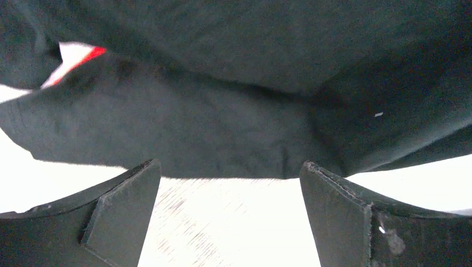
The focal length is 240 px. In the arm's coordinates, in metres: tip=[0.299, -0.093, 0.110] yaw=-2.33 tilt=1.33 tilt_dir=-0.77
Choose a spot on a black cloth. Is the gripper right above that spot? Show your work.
Black cloth: pixel (349, 95)
Spot straight below the gripper: (224, 199)
Error right in the picture ≈ 0.080 m
Error up in the picture ≈ 0.045 m
Picture right, in the arm's axes = (cos(yaw), sin(yaw)) = (cos(-2.33), sin(-2.33)) = (-0.688, -0.725)
Picture up, in the arm's axes = (-sin(yaw), cos(yaw)) = (0.725, -0.688)
Move = error right * picture right + error up * picture up = 0.080 * (-0.688, -0.725) + 0.045 * (0.725, -0.688) = (-0.022, -0.089) m
Goal = tip + move = (0.299, -0.093) + (-0.022, -0.089) = (0.277, -0.182) m
Length of the move = sqrt((-0.022)^2 + (-0.089)^2) = 0.092 m
Lined up (within 0.02 m)? 0.092 >= 0.02, so no
